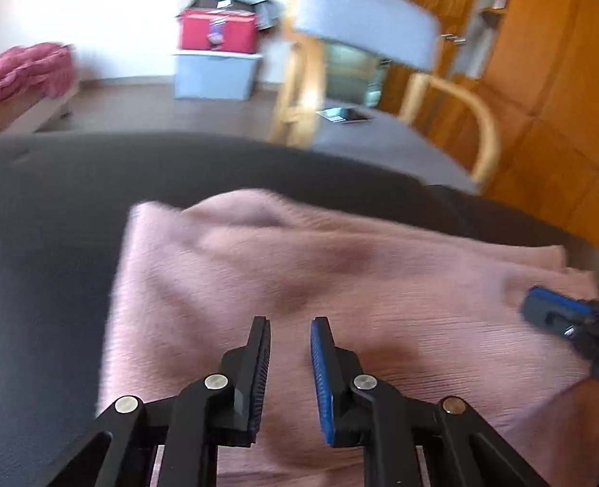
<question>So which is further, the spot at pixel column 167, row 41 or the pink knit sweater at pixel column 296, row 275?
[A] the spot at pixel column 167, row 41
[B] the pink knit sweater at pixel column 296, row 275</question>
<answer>A</answer>
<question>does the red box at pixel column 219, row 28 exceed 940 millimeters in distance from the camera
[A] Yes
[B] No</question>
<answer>A</answer>
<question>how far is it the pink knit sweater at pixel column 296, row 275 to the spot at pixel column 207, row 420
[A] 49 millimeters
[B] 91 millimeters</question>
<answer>B</answer>
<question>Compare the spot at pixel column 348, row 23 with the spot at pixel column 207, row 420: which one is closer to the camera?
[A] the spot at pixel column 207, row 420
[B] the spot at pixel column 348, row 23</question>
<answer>A</answer>
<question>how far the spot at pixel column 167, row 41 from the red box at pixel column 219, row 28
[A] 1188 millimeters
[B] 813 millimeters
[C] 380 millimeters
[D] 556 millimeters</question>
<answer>D</answer>
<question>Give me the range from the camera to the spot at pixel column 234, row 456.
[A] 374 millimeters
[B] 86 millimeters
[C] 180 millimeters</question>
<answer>B</answer>
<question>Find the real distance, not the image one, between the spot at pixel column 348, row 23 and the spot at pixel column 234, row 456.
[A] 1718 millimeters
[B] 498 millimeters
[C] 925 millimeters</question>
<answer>C</answer>
